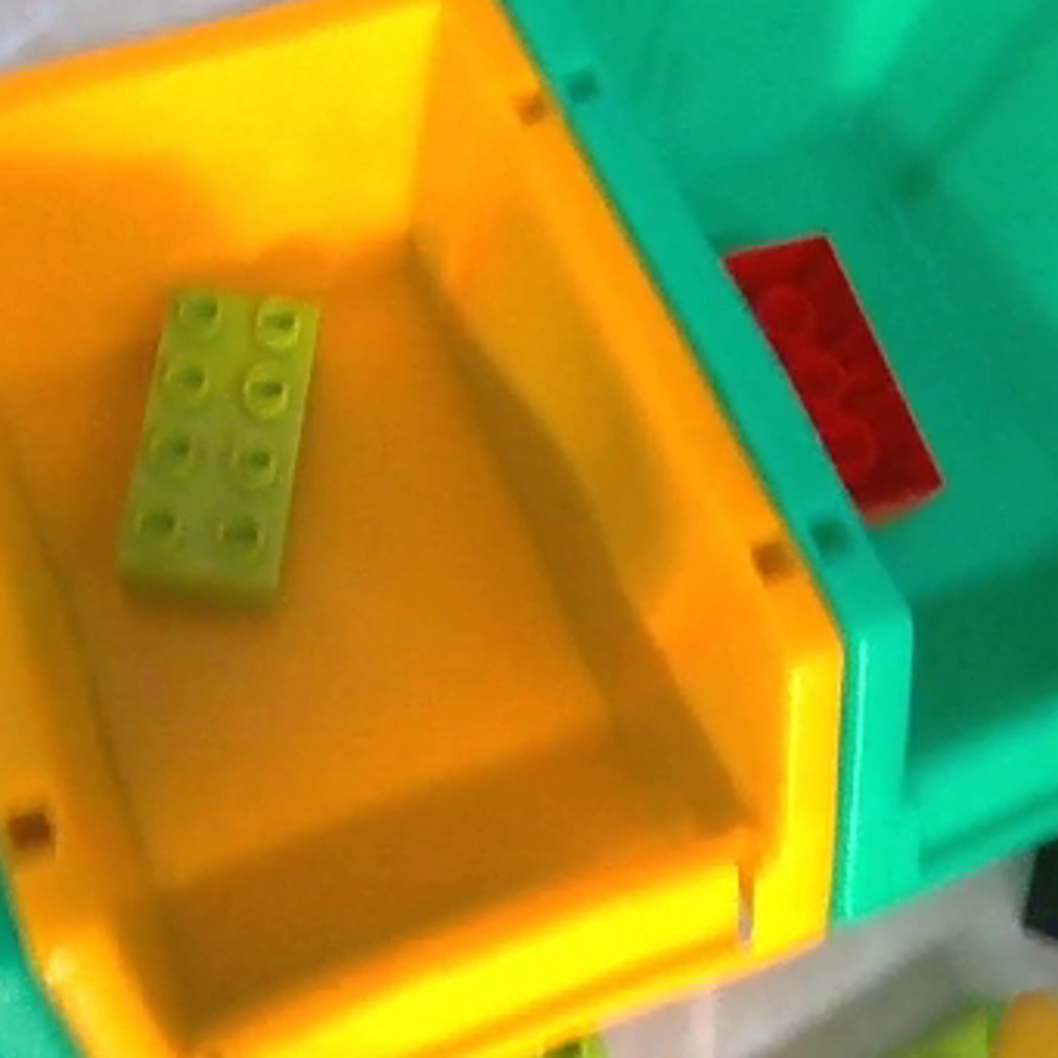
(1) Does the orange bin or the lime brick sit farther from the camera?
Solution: My answer is the lime brick.
